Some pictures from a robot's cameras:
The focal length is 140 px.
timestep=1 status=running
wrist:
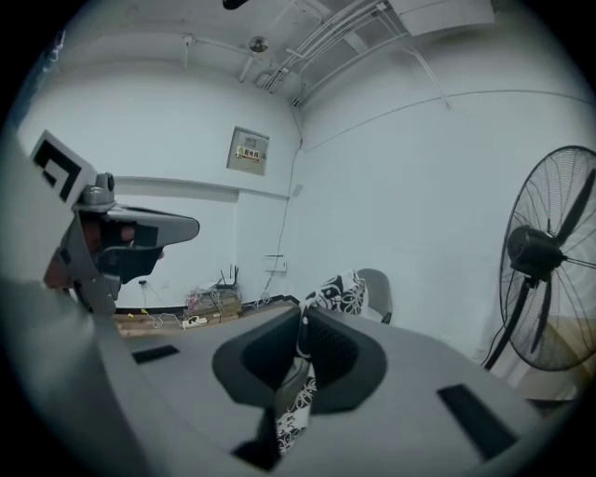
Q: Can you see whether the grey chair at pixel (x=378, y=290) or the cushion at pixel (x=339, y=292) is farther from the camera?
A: The grey chair lies farther out.
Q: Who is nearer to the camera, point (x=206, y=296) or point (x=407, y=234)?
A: Point (x=407, y=234) is nearer.
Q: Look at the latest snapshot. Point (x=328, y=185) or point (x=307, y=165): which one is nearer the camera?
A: Should be point (x=328, y=185).
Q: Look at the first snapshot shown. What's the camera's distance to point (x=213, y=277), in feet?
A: The depth is 5 feet.
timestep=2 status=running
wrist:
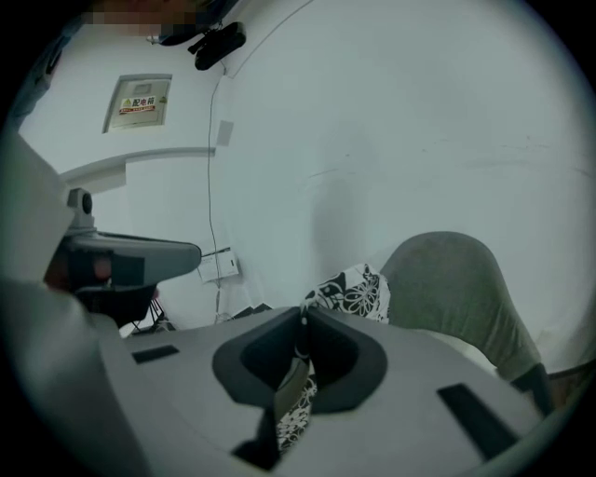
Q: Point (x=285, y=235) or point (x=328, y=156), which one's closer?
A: Point (x=328, y=156).
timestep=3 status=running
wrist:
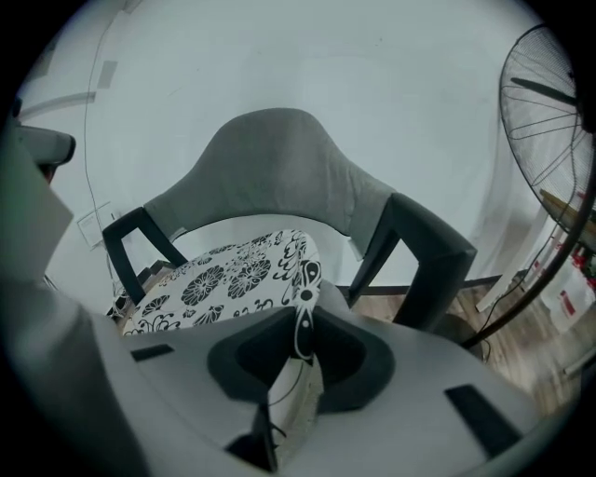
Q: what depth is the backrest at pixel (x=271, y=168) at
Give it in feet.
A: That's 1 foot.
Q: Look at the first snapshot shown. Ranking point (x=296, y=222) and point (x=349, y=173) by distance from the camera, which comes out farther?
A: Probably point (x=296, y=222).
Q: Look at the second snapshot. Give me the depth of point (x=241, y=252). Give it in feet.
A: I'd say 4 feet.
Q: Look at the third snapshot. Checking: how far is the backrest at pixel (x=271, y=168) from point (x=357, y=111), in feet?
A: ~1 foot
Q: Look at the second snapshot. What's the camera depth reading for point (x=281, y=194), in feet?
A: 2 feet or so.
